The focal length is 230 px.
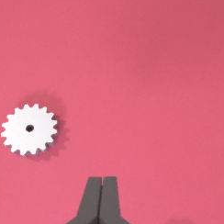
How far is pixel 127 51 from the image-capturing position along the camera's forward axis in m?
0.254

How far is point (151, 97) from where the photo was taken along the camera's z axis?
23.4 centimetres

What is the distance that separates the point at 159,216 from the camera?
192 mm

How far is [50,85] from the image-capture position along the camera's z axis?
231 mm

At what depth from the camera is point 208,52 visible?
0.261m

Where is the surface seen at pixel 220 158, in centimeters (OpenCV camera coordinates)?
(10.1, 4.3, 21.4)

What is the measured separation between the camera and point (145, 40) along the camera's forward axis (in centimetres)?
26.2

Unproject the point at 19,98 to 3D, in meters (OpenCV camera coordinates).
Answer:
(-0.086, -0.013, 0.224)

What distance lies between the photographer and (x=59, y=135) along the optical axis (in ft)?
0.697

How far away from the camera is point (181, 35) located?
0.880 feet

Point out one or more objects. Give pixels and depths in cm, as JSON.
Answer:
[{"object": "gear", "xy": [26, 124], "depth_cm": 20.2}]
